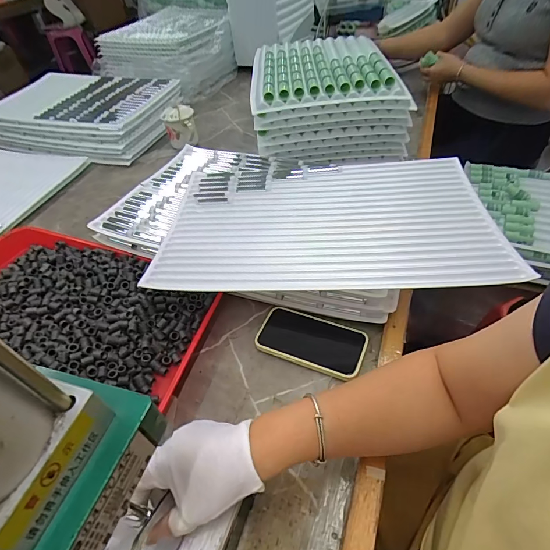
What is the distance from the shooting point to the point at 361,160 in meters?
0.78

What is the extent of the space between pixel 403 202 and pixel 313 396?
370 mm

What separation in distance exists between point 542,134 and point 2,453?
4.355 ft

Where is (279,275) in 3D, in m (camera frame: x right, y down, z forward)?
(0.007, 0.000, 0.476)

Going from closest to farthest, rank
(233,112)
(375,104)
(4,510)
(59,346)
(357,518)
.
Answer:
(4,510), (357,518), (59,346), (375,104), (233,112)

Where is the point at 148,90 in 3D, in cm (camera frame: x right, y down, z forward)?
(-35.5, -52.3, 101.5)

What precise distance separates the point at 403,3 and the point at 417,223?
4.212 ft

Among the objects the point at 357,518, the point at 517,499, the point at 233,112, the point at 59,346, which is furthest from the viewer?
the point at 233,112

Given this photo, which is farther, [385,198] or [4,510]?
[385,198]

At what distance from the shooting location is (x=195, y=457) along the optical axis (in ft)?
0.99

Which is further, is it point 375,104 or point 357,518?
point 375,104

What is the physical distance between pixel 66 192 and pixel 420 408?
2.936ft

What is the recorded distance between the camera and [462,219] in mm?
534

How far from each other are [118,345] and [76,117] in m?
0.75

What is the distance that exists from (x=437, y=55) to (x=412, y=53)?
205 millimetres

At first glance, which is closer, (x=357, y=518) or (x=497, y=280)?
(x=357, y=518)

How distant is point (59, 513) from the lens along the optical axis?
171mm

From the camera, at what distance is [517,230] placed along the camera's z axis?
75.7 cm

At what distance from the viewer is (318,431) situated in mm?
329

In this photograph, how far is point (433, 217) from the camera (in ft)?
1.78

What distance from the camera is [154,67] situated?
1.14 meters

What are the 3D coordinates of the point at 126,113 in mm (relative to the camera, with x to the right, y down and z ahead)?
(-387, -424, 942)

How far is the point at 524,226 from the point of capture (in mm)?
761
